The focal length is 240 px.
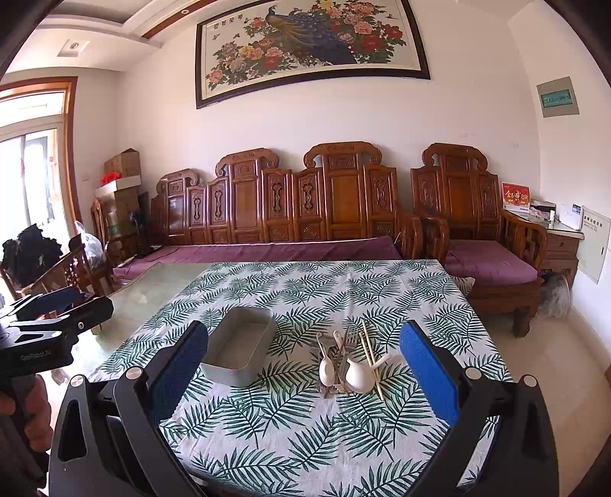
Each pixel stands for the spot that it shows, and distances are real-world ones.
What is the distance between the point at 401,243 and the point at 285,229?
77.4 centimetres

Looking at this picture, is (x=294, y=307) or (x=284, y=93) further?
(x=284, y=93)

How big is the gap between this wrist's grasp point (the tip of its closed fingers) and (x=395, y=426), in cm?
31.6

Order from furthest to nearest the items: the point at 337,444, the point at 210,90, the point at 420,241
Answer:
the point at 210,90 > the point at 420,241 > the point at 337,444

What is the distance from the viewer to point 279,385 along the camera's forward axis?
0.402 m

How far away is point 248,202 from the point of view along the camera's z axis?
64.95 inches

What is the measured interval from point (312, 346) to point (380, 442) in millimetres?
267

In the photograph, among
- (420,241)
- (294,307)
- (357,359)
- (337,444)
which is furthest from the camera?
(420,241)

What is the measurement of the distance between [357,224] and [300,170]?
54.8 cm

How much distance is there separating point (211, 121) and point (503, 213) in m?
2.290

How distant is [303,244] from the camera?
1.493 metres

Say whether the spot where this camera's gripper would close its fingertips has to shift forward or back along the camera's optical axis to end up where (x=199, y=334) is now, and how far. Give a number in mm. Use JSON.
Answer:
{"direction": "back", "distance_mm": 23}

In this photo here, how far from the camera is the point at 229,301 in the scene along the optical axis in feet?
2.352

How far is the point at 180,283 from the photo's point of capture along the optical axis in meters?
0.861

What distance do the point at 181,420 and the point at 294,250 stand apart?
116.3 centimetres

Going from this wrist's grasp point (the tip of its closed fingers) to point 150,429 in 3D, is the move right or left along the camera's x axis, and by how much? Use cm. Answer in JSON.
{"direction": "left", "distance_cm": 4.5}

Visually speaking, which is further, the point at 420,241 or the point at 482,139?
the point at 482,139

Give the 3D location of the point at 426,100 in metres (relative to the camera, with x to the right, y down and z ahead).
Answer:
(0.846, -1.087, 1.195)

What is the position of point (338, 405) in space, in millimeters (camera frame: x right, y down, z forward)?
(60, 254, 346)

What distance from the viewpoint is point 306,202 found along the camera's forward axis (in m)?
1.554

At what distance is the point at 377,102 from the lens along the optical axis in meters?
1.291

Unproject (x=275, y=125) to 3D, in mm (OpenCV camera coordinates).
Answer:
(-205, -949, 1496)

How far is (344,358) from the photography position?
0.450m

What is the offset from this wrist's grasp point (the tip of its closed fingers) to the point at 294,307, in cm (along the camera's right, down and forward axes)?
(-2.6, 10.3, 52.3)

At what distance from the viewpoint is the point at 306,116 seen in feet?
4.693

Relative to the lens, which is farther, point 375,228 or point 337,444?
point 375,228

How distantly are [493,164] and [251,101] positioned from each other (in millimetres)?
1867
